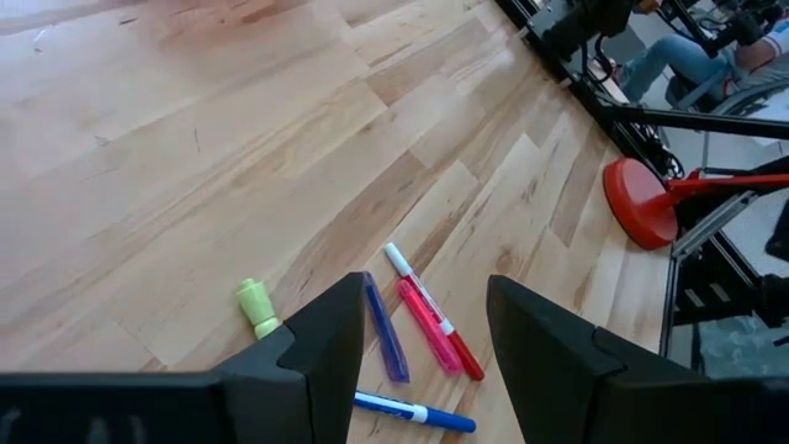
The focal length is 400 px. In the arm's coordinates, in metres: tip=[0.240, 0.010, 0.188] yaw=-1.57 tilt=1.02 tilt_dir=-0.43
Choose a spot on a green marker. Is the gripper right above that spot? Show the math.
Green marker: pixel (253, 295)
Spot straight below the gripper: (243, 388)
Error right in the image ≈ -0.008 m (as if seen from straight overhead; perspective puts the point's pixel right of the landing spot)
Error up in the image ≈ 0.052 m
Image right, in the arm's axes = (cos(yaw), sin(yaw)) = (cos(-1.57), sin(-1.57)) = (0.001, -1.000)
Image up, in the arm's axes = (-sin(yaw), cos(yaw)) = (1.000, 0.001)
Move = error right × image right + error up × image up = -0.008 × (0.001, -1.000) + 0.052 × (1.000, 0.001) = (0.052, 0.008) m
New position = tip + move = (0.240, 0.010) + (0.052, 0.008) = (0.292, 0.018) m
Length of the move = √(0.052² + 0.008²) = 0.053 m
Lined up (within 0.02 m)? 0.053 ≥ 0.02, so no
